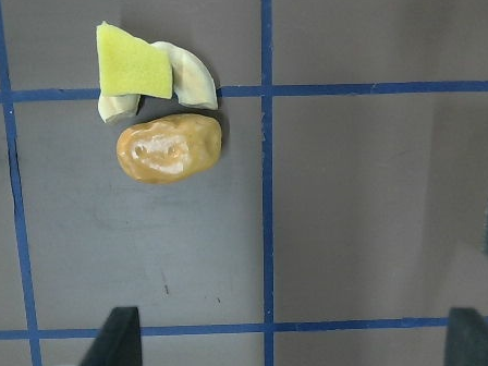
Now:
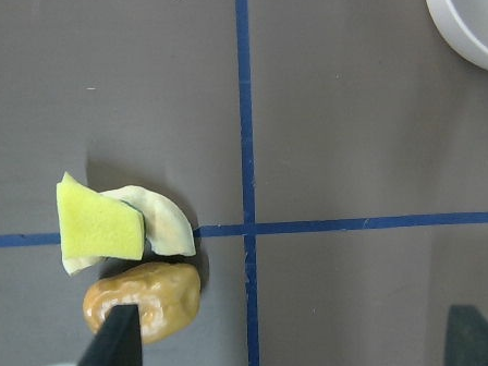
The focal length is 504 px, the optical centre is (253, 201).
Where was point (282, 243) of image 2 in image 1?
[296, 104]
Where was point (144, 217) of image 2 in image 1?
[172, 67]
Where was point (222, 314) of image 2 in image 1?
[240, 169]
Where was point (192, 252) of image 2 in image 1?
[214, 105]
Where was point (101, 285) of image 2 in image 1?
[134, 128]
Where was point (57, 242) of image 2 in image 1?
[92, 95]
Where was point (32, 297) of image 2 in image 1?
[69, 148]
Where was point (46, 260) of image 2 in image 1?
[82, 113]
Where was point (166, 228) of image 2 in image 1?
[191, 78]
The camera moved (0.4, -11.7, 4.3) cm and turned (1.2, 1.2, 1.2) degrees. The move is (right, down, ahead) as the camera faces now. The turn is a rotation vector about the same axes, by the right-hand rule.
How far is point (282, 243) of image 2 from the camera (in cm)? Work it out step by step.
Match in image 1: (296, 104)
Lens distortion: small
Without the rotation = (296, 104) rotated by (-1.2, -1.2, -1.2) degrees = (283, 114)
Disparity in y = 114 - 243 = -129 px
Pixels from centre = 114 - 201 = -87 px
Depth = (focal length × move down - pixels from centre × move ahead) / disparity = (504 × (-11.7) - (-87) × 4.3) / (-129) = (-5896.8 - (-374.1)) / (-129) = -5522.7 / (-129) = 42.8 cm
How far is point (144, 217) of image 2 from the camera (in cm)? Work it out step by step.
Match in image 1: (172, 67)
Lens distortion: small
Without the rotation = (172, 67) rotated by (-1.2, -1.2, -1.2) degrees = (159, 80)
Disparity in y = 80 - 217 = -137 px
Pixels from centre = 80 - 201 = -121 px
Depth = (focal length × move down - pixels from centre × move ahead) / disparity = (504 × (-11.7) - (-121) × 4.3) / (-137) = (-5896.8 - (-520.3)) / (-137) = -5376.5 / (-137) = 39.2 cm
